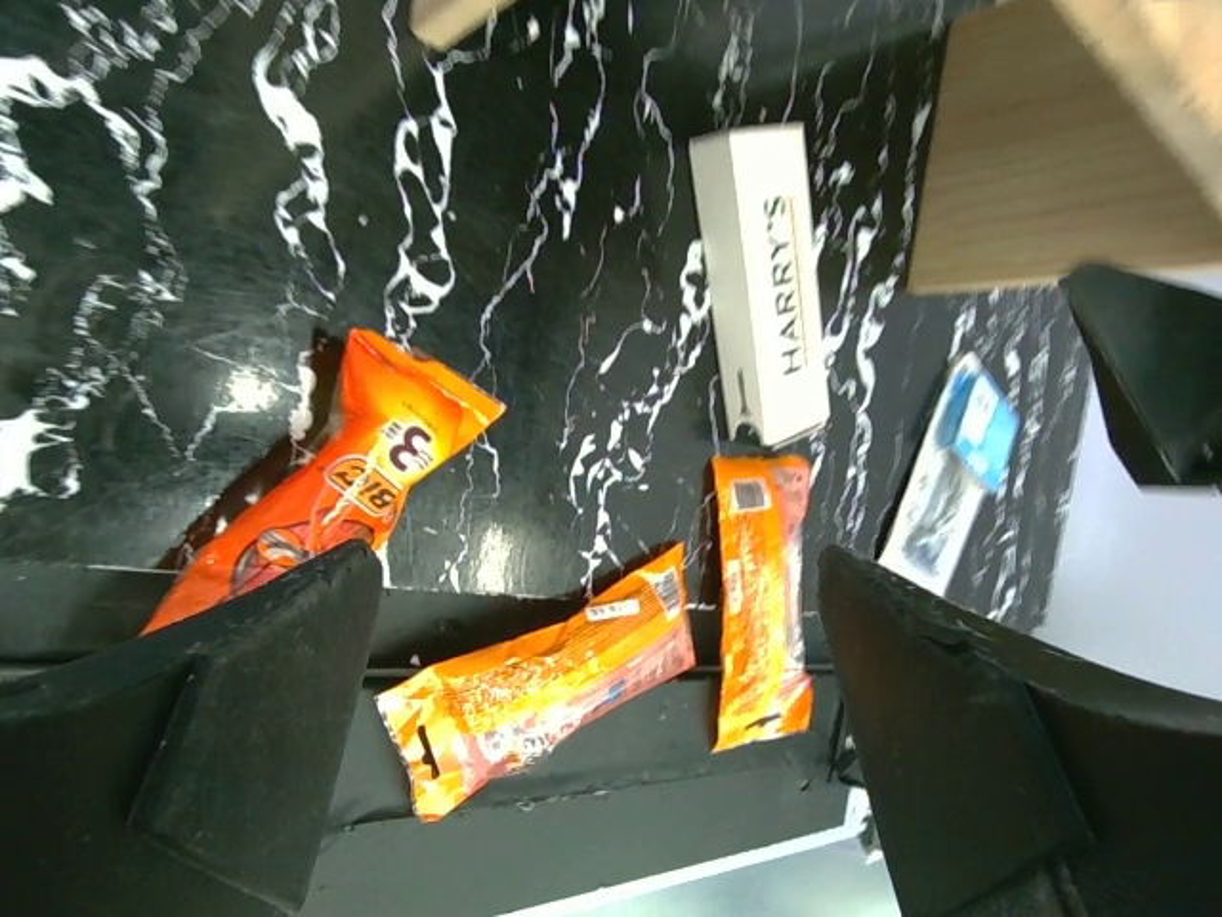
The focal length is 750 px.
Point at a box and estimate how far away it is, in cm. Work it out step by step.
Pixel: (749, 170)
Opposite edges: (746, 129), (777, 443)
Apparent span = sqrt((777 - 746)^2 + (443 - 129)^2) = 316 px
True span ≈ 16.5 cm
Distance = focal length * true span / apparent span = 750 * 16.5 / 316 = 39.2 cm
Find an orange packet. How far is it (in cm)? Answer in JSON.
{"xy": [489, 711], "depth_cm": 33.9}
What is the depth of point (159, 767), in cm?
7.3
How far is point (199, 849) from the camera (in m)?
0.08
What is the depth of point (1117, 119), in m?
0.44
